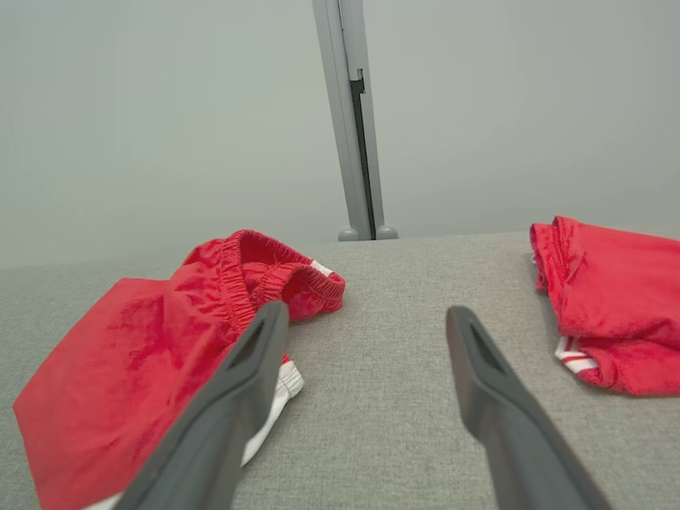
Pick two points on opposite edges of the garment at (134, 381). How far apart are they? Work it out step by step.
Real size ≈ 20.5 cm
Edges: (33, 477), (282, 244)
Size in the image = √((282 - 33)² + (477 - 244)²) = 341 px
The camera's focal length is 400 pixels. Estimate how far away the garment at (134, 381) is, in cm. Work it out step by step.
Depth = focal length × real size / size in the image = 400 × 20.5 / 341 = 24.0 cm
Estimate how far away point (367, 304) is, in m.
0.33
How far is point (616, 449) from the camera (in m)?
0.21
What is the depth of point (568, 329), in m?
0.25
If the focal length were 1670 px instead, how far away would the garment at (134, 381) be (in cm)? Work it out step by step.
Depth = focal length × real size / size in the image = 1670 × 20.5 / 341 = 100.4 cm
